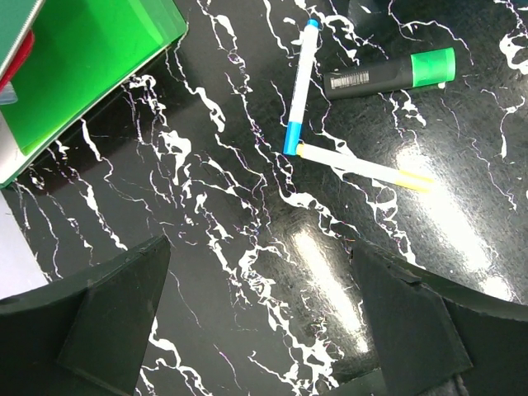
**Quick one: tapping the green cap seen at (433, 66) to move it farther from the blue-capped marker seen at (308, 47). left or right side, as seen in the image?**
left

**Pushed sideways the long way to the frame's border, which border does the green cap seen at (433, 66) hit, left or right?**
left

